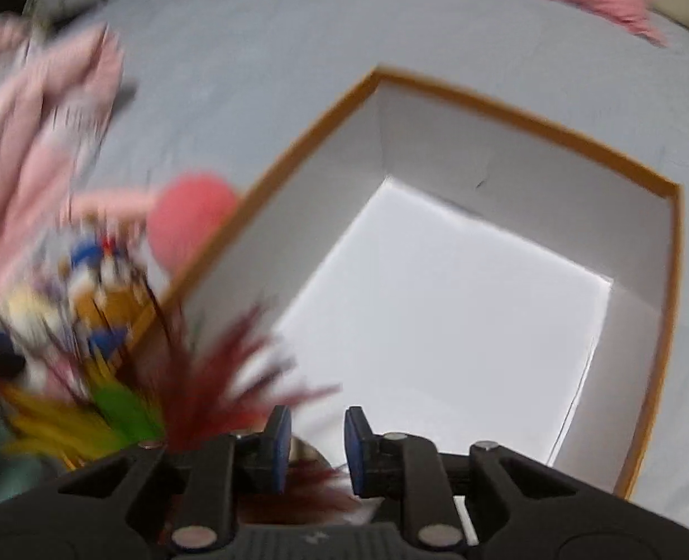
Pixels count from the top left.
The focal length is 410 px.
1. Can you tell how far the spot at pixel (464,222) is from the camera (centimetres)? Tell me briefly.
That's 33.1 centimetres.
2. Depth-wise, the spot at pixel (205,516) or the spot at pixel (568,341): which comes first? Tell me briefly.
I'd say the spot at pixel (205,516).
3. Which of the spot at pixel (555,371) and the spot at pixel (295,38) is at the greater distance from the camera? Tell me briefly.
That's the spot at pixel (295,38).
